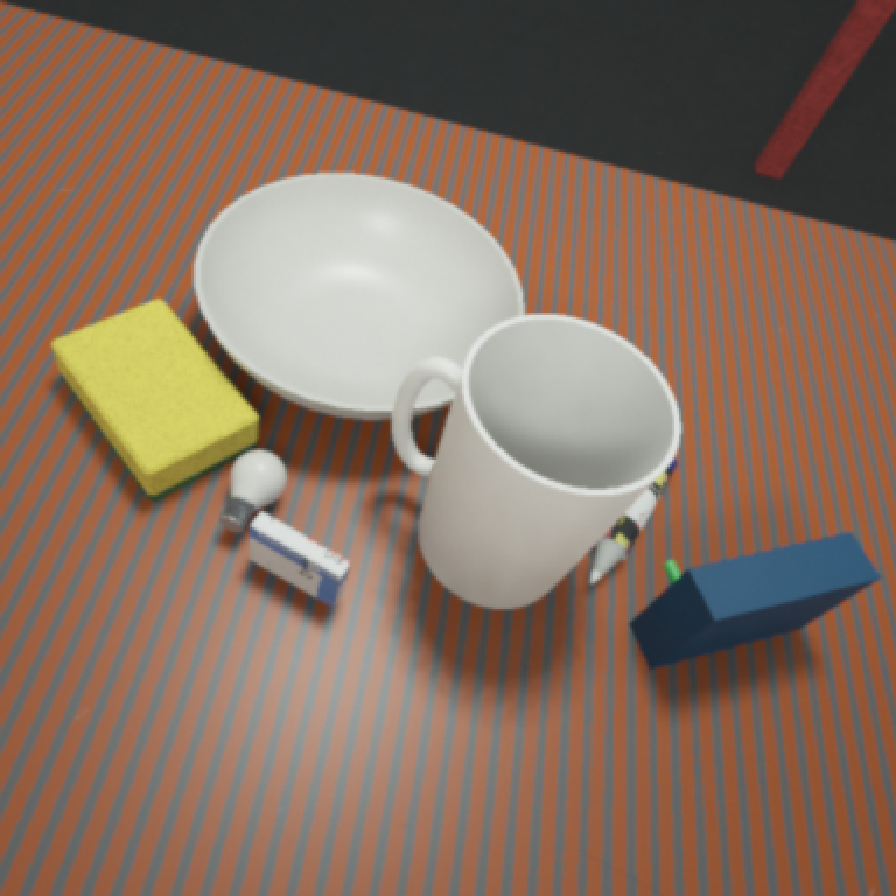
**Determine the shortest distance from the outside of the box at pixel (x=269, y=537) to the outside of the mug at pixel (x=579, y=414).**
4.7 centimeters

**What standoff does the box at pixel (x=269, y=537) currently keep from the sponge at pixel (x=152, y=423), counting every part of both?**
5.2 centimeters

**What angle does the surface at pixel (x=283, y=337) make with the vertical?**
82°

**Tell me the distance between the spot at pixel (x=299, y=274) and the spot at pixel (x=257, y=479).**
17.5 centimeters

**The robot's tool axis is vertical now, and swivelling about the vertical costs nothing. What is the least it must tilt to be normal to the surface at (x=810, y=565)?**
0°

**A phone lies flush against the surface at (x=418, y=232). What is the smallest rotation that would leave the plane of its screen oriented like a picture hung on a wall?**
37°

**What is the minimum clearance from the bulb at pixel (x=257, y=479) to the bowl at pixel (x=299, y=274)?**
3.1 centimeters

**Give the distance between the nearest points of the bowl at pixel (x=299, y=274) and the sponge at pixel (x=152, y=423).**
1.0 centimeters

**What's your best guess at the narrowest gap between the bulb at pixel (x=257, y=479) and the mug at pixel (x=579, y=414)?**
6.0 centimeters

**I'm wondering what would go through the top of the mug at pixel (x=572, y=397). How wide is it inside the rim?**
9.2 centimeters

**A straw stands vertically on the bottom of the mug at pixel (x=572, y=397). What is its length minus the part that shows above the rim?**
12.3 centimeters

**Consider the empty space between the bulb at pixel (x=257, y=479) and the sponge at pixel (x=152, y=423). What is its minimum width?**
0.9 centimeters

